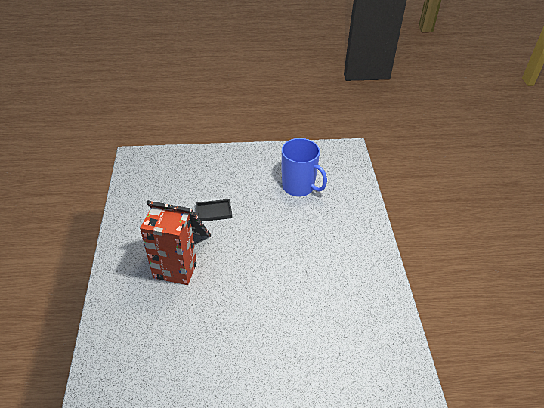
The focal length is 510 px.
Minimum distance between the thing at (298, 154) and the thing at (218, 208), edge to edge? 0.146 metres
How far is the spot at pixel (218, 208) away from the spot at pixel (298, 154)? 0.255 metres
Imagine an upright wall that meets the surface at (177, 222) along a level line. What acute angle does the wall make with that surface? 90 degrees
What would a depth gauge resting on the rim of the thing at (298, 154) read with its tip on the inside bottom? 0.118 metres
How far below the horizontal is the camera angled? 46 degrees
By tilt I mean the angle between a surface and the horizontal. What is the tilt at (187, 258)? 90 degrees
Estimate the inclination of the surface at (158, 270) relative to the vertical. 0 degrees
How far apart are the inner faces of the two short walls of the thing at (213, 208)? 0.080 metres
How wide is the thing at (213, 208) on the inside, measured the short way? 0.048 metres
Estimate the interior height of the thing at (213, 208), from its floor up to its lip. 0.008 metres
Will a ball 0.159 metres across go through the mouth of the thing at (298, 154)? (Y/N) N
